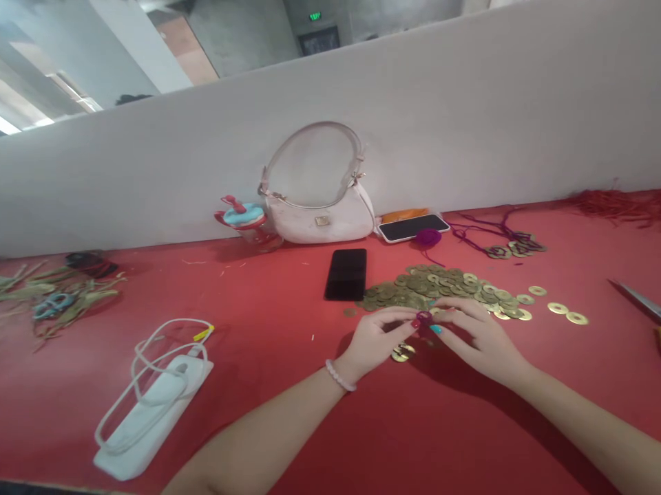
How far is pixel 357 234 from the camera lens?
1.646ft

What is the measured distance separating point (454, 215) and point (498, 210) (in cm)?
9.9

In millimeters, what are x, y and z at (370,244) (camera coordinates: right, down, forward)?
(93, -10, 502)

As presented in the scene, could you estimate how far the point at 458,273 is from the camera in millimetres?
394

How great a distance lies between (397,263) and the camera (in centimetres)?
44.3

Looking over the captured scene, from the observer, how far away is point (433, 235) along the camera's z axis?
43.8 centimetres

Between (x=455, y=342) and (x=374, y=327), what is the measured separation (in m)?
0.095

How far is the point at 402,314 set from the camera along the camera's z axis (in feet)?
0.940

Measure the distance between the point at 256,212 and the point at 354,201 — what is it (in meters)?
0.220

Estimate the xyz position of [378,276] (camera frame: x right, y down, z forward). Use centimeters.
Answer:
(9.5, 7.5, 42.5)

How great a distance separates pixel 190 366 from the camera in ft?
1.129

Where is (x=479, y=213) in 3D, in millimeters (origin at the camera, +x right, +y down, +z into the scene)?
(363, -110, 513)

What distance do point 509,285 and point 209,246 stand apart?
748mm

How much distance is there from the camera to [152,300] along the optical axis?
0.528m

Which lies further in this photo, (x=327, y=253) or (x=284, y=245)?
(x=284, y=245)

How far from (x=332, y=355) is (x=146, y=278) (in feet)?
1.921

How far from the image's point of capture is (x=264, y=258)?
561mm

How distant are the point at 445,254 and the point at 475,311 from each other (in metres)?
0.209

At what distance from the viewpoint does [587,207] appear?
0.452 meters
